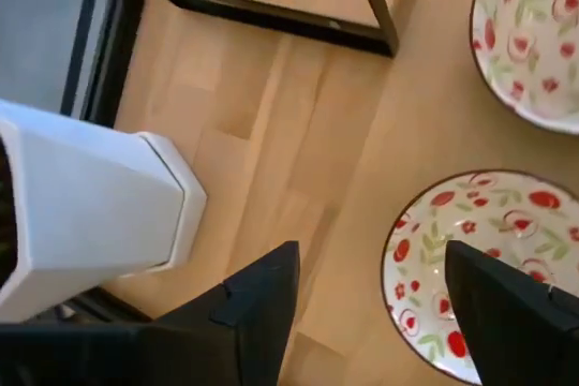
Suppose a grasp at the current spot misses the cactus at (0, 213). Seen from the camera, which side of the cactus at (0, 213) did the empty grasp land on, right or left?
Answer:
Right
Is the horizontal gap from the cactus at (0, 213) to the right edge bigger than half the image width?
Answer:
Yes
